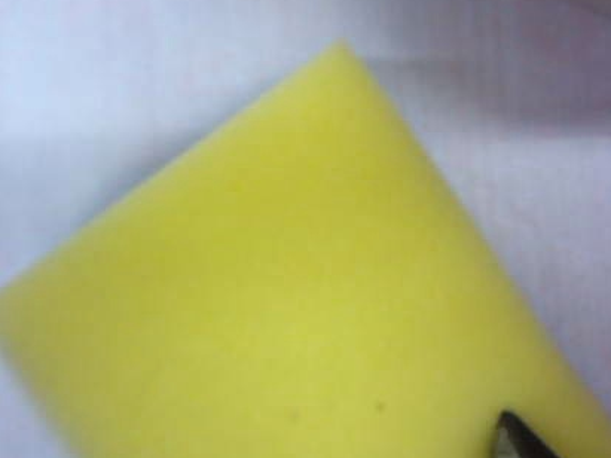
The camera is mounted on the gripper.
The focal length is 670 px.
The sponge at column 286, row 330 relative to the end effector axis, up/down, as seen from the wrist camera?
1 cm up
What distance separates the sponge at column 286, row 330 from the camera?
10 cm
